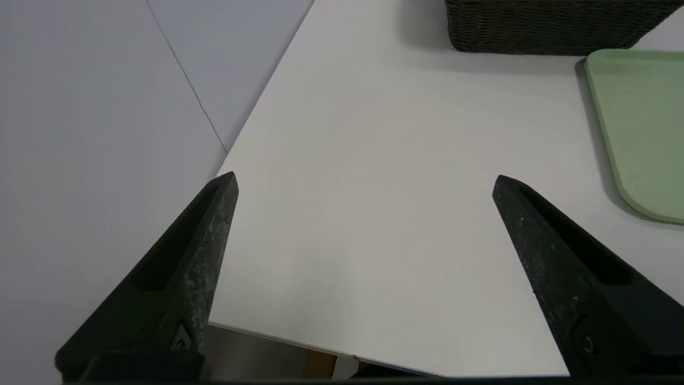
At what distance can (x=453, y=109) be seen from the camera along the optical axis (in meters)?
0.429

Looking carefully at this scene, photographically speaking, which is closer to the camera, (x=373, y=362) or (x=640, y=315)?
(x=640, y=315)

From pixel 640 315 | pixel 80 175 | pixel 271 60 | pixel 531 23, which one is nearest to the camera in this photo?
pixel 640 315

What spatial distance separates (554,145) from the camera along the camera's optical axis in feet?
1.247

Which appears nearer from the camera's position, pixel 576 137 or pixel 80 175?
pixel 80 175

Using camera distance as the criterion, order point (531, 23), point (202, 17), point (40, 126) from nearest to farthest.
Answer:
point (40, 126) < point (202, 17) < point (531, 23)

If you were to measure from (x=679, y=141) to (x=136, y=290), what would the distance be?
503 mm

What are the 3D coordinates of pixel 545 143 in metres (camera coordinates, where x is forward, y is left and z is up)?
(0.382, -0.229, 0.057)

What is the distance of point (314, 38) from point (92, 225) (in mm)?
429

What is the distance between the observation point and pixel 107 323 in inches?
2.58

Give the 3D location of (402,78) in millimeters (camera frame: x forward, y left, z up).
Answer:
(477, -84, 161)

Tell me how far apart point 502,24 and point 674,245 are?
0.310 m

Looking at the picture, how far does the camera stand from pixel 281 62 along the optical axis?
1.746 feet

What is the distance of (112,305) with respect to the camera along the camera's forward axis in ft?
0.228

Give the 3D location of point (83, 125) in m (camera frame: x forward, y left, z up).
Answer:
(0.271, 0.205, 0.055)

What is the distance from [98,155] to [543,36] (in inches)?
20.64

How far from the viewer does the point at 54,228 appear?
0.261 metres

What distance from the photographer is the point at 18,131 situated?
0.767 feet

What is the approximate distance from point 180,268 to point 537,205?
99 millimetres

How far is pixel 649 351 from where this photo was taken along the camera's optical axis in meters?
0.061

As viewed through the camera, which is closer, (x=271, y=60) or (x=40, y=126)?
(x=40, y=126)

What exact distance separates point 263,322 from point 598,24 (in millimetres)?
513

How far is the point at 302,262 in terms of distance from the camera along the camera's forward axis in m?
0.329
